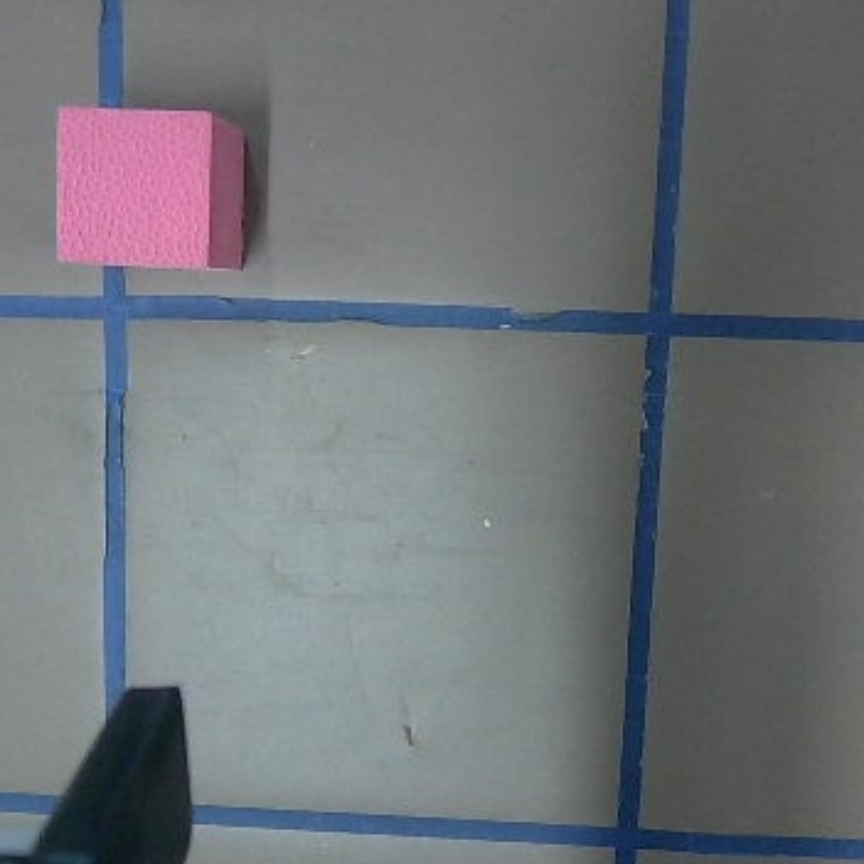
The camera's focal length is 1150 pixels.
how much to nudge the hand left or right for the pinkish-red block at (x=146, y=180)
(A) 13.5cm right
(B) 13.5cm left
B
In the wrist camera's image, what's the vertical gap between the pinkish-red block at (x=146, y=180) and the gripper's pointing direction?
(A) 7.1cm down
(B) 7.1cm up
B
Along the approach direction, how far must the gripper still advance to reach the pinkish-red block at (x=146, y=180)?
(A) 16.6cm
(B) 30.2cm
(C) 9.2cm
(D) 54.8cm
B
